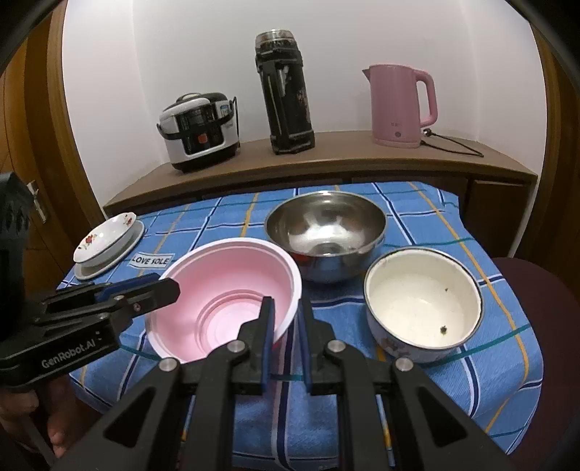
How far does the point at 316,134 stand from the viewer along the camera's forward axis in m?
0.714

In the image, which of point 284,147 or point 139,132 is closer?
point 284,147

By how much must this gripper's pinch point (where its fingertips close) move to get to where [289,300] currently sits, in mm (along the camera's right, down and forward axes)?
(3, 1, 25)

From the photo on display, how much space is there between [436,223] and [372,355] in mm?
241

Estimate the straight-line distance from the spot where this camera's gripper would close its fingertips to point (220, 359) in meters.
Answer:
0.062

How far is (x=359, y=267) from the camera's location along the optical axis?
0.643ft

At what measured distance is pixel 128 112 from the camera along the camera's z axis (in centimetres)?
58.7

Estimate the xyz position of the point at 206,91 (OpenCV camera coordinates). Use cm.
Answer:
(-29.6, -59.9, 66.3)

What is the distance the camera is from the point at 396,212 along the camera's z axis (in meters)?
0.322

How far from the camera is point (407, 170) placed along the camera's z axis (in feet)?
1.380

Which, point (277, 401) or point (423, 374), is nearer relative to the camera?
point (423, 374)

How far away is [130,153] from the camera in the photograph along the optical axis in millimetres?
642

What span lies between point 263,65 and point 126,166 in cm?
60.7

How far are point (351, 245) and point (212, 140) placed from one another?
45.9 centimetres

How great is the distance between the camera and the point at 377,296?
0.599 feet

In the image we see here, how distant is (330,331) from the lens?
0.308 feet

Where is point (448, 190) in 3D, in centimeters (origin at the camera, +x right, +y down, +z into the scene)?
(41.3, -14.2, 43.0)

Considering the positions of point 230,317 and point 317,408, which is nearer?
point 317,408

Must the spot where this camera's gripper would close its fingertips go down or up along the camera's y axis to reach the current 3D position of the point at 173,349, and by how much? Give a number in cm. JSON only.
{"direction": "down", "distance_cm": 3.6}

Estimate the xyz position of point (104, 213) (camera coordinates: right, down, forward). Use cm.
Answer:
(-58.2, -11.1, 54.1)

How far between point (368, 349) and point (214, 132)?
1.863 feet

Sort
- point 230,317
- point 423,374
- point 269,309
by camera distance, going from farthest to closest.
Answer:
point 230,317, point 269,309, point 423,374

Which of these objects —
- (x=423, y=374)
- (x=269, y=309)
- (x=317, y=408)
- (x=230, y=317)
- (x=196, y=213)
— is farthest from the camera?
(x=196, y=213)

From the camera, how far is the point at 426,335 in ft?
0.518

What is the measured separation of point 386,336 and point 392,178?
1.340 feet

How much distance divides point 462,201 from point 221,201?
0.607 meters

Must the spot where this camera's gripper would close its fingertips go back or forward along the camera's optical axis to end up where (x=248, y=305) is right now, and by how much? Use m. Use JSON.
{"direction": "forward", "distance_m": 0.063}
